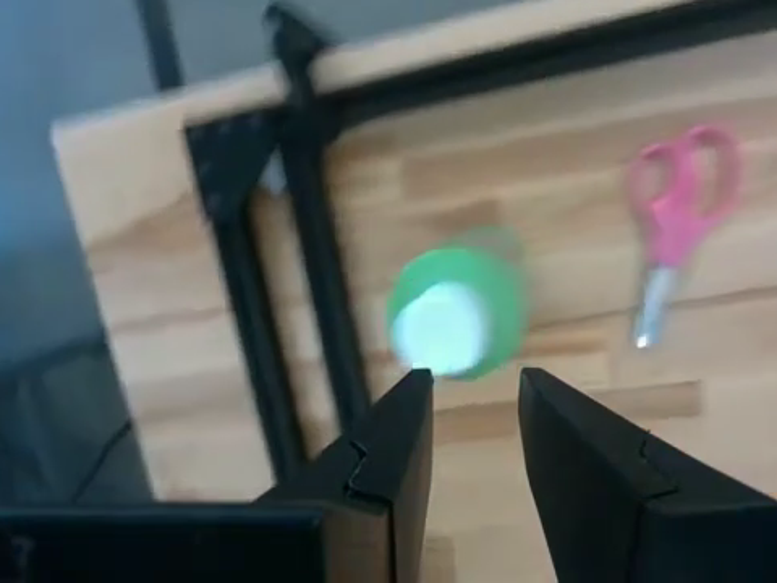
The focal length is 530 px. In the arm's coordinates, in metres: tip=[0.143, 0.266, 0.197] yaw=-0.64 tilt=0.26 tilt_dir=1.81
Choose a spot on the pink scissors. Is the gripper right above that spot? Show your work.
Pink scissors: pixel (672, 204)
Where the gripper would land: (500, 319)
Error right in the picture ~ 0.084 m
Error up in the picture ~ 0.035 m
Picture right, in the arm's axes = (cos(yaw), sin(yaw)) = (cos(-0.64), sin(-0.64)) = (0.802, -0.597)
Picture up, in the arm's axes = (-sin(yaw), cos(yaw)) = (0.597, 0.802)
Move = error right * picture right + error up * picture up = 0.084 * (0.802, -0.597) + 0.035 * (0.597, 0.802) = (0.088, -0.022) m
Target = tip + move = (0.143, 0.266) + (0.088, -0.022) = (0.231, 0.244) m
Length of the move = sqrt(0.088**2 + (-0.022)**2) = 0.091 m
Lined up (within 0.02 m)? 0.091 >= 0.02, so no
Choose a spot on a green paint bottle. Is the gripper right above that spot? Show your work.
Green paint bottle: pixel (455, 314)
Where the gripper would land: (500, 319)
Error right in the picture ~ -0.013 m
Error up in the picture ~ 0.004 m
Picture right, in the arm's axes = (cos(yaw), sin(yaw)) = (cos(-0.64), sin(-0.64)) = (0.802, -0.597)
Picture up, in the arm's axes = (-sin(yaw), cos(yaw)) = (0.597, 0.802)
Move = error right * picture right + error up * picture up = -0.013 * (0.802, -0.597) + 0.004 * (0.597, 0.802) = (-0.008, 0.011) m
Target = tip + move = (0.143, 0.266) + (-0.008, 0.011) = (0.135, 0.277) m
Length of the move = sqrt((-0.008)**2 + 0.011**2) = 0.014 m
Lined up (within 0.02 m)? 0.014 < 0.02, so yes
